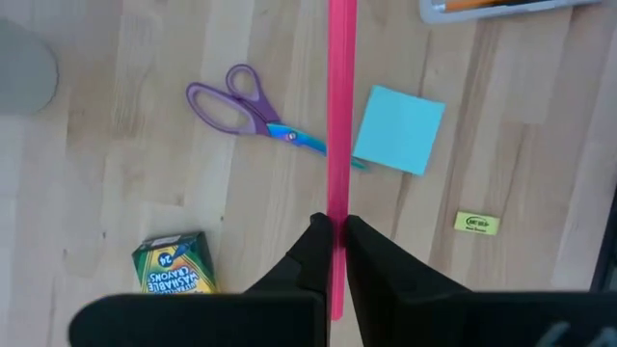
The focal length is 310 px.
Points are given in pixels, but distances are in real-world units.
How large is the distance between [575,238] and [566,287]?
2.23 inches

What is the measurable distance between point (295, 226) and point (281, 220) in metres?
0.017

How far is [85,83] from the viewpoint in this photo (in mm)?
339

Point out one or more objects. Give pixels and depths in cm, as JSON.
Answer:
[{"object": "red pencil", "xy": [341, 115], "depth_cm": 8.9}]

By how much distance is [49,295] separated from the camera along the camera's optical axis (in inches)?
14.16

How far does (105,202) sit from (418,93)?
0.367m

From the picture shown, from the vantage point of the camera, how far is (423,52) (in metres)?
0.328

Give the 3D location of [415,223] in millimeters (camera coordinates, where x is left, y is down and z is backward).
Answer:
(-116, 52, -344)

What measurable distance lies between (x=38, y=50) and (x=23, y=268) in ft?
0.803

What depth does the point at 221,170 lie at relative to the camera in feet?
1.127

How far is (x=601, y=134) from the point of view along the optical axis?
0.332m

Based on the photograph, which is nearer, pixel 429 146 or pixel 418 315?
pixel 418 315

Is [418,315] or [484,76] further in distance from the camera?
[484,76]

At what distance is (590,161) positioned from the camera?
1.096 ft

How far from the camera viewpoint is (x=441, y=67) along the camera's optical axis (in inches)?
12.97

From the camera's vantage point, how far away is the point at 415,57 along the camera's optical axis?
32.9 centimetres

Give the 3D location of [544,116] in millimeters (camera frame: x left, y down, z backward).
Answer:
(-250, -65, -331)

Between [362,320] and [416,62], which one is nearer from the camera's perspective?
[362,320]
